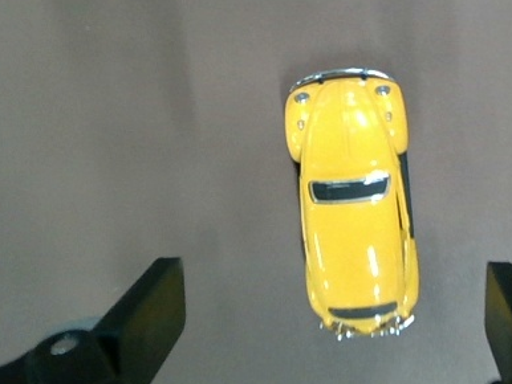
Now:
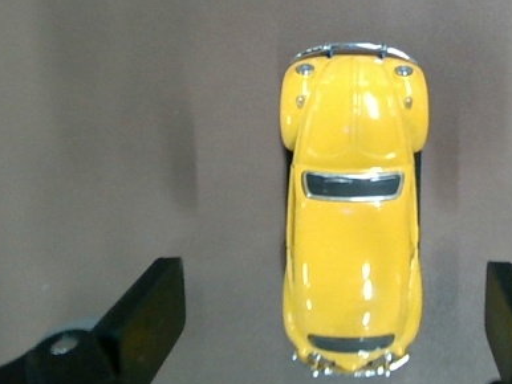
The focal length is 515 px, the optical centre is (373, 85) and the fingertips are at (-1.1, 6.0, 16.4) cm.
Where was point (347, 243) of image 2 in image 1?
[352, 235]
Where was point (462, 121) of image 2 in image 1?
[438, 121]
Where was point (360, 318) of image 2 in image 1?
[370, 291]
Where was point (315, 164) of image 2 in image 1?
[318, 175]
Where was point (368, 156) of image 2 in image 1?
[360, 164]
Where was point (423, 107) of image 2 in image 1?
[402, 118]
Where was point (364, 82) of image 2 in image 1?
[351, 103]
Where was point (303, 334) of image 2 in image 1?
[324, 307]
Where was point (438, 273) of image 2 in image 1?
[431, 248]
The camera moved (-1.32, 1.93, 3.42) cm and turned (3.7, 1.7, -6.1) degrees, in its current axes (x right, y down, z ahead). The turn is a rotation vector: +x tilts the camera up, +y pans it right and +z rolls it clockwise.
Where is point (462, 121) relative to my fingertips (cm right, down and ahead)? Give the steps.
Match in image 1: (438, 121)
Lens distortion: small
With the camera's turn undone = (438, 121) rotated by (-3.7, -1.7, 6.1) degrees = (417, 160)
Shift in x = 417 - 462 = -45 px
Pixels from centre = 417 - 373 = 44 px
Depth = (focal length · move right - pixels from centre · move ahead) / shift = (515 · (-1.32) - 44 · 3.42) / (-45) = (-679.8 - 150.48) / (-45) = -830.28 / (-45) = 18.5 cm
Right of the camera = (x - centre x) · depth / focal length = (462 - 373) · 18.5 / 515 = 3.2 cm
Down from the camera = (y - centre y) · depth / focal length = (121 - 85) · 18.5 / 515 = 1.3 cm
Offset = (right, down, depth) - fingertips = (3.2, 1.3, 18.5) - (-1.1, 6.0, 16.4) = (4.3, -4.7, 2.1) cm
Would the fingertips close on that exact spot? no
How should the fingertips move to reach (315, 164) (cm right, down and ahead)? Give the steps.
Match in image 1: (318, 175)
Lens distortion: small
With the camera's turn undone = (318, 175) rotated by (-3.7, -1.7, 6.1) degrees = (290, 203)
Shift in y = 203 - 164 = 39 px
Pixels from centre = 203 - 85 = 118 px
Depth = (focal length · move down - pixels from centre · move ahead) / shift = (515 · 1.93 - 118 · 3.42) / 39 = (993.95 - 403.56) / 39 = 590.39 / 39 = 15.1 cm
Right of the camera = (x - centre x) · depth / focal length = (315 - 373) · 15.1 / 515 = -1.7 cm
Down from the camera = (y - centre y) · depth / focal length = (164 - 85) · 15.1 / 515 = 2.3 cm
Offset = (right, down, depth) - fingertips = (-1.7, 2.3, 15.1) - (-1.1, 6.0, 16.4) = (-0.6, -3.7, -1.3) cm
Would the fingertips close on that exact spot? no
